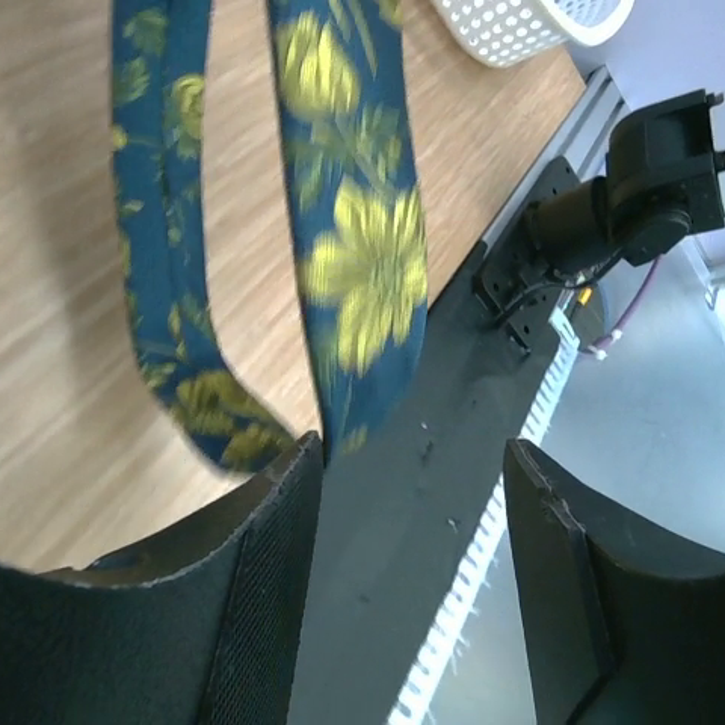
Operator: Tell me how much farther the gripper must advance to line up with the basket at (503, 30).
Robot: 38 cm
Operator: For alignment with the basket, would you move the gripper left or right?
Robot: right
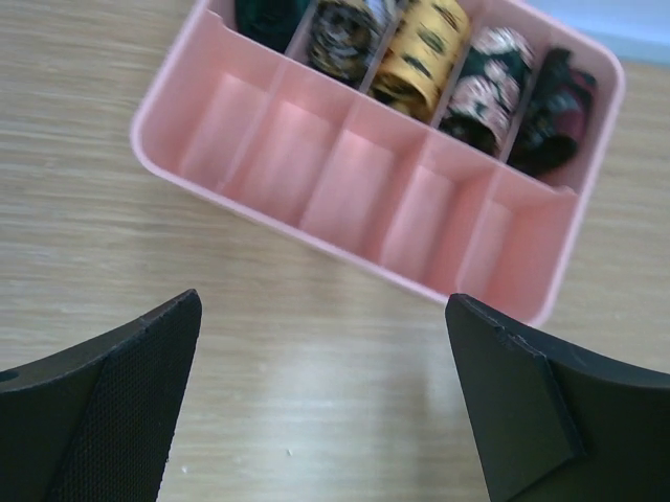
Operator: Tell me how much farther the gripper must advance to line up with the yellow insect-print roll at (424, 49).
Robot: 22 cm
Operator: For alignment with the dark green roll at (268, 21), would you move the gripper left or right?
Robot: left
